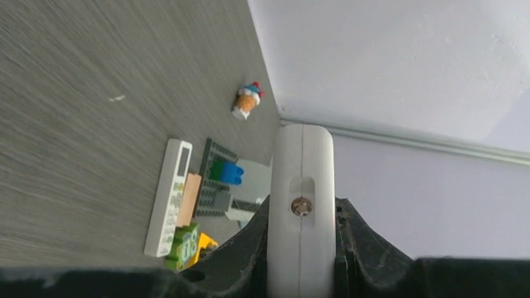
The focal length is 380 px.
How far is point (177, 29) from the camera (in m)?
0.46
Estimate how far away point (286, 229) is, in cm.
9.6
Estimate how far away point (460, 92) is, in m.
0.87
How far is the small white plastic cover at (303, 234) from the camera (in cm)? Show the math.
Physical size ≈ 1.7 cm
Opposite edges: (268, 234), (334, 234)
Size in the image = 334 − 268 = 66 px
Depth = focal length × physical size / size in the image = 380 × 1.7 / 66 = 9.8 cm
